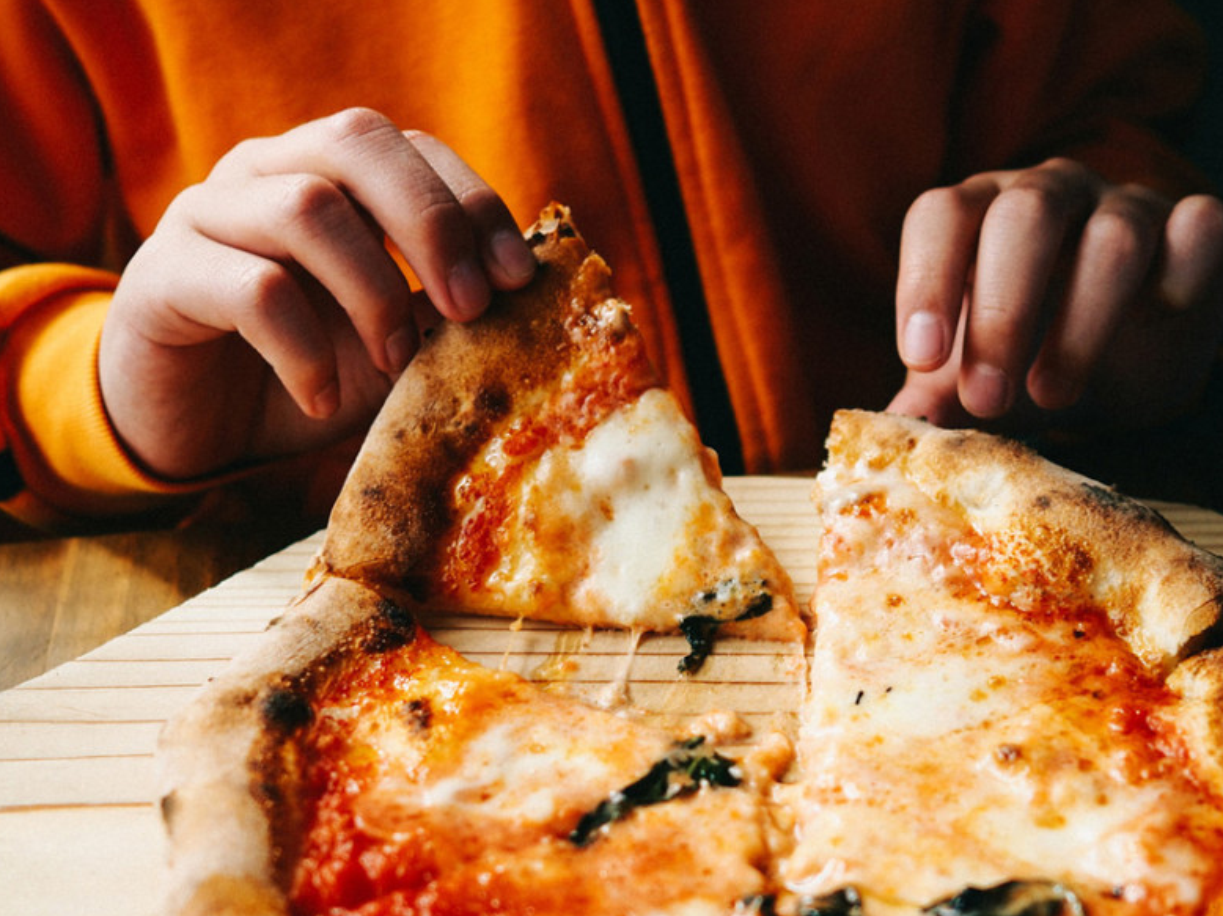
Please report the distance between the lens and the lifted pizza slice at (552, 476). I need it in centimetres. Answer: Its depth is about 45.9 cm.
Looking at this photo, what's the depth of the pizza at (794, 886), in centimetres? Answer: I'd say 35.8 cm.
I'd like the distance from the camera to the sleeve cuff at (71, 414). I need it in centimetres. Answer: Maybe 51.2 cm.
